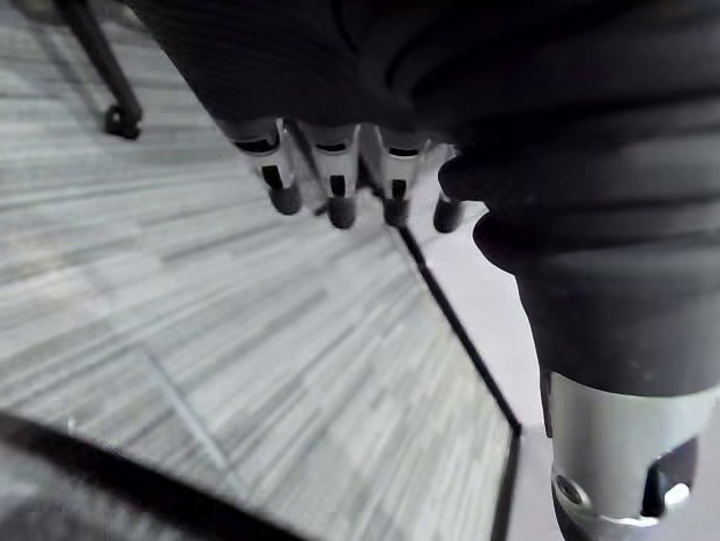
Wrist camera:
Along the camera's viewing axis, the surface at (x=32, y=291) is 50 centimetres out.
The surface at (x=393, y=491) is at a depth of 81 centimetres.
Looking at the surface at (x=533, y=295) and the surface at (x=346, y=268), the one further back is the surface at (x=346, y=268).
The surface at (x=706, y=525) sits 75 centimetres from the camera.
The distance of the surface at (x=32, y=291) from the surface at (x=405, y=462) is about 83 centimetres.
The range from the camera to the surface at (x=405, y=462) is 88 centimetres.
In the real scene, the surface at (x=87, y=88) and the surface at (x=533, y=295) are separated by 89 centimetres, point to point.
From the viewpoint of this photo, the surface at (x=87, y=88) is 68 centimetres away.
